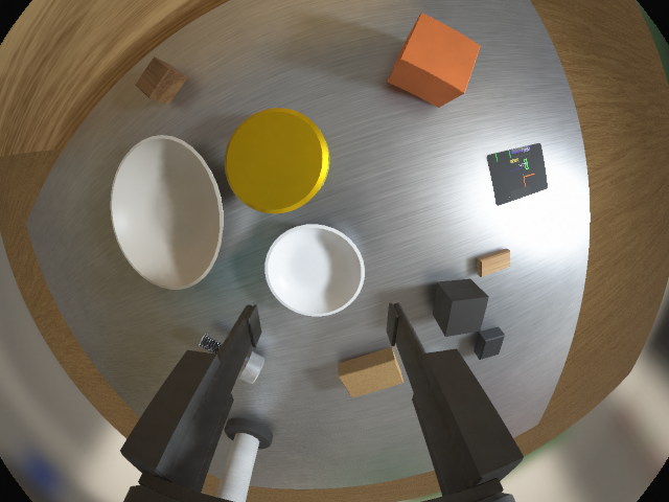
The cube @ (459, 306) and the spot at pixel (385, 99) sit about 20.0cm from each other.
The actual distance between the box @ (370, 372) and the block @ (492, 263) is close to 18.1cm.
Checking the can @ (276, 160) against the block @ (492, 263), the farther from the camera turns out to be the block.
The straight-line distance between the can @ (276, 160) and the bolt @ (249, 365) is 21.8cm.
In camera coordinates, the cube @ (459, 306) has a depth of 20.3cm.
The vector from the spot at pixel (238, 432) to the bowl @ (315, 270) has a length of 34.4cm.
